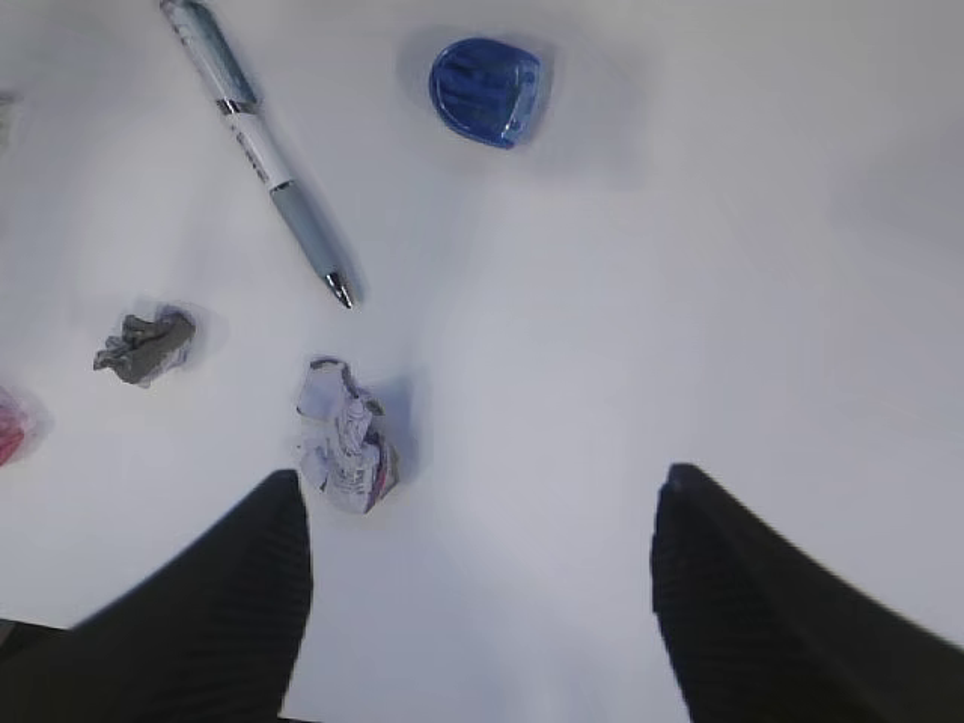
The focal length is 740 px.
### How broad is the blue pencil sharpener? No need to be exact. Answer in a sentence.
The real-world width of the blue pencil sharpener is close to 4 centimeters.

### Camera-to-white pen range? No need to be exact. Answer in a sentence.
The z-distance from the camera to the white pen is 29 centimeters.

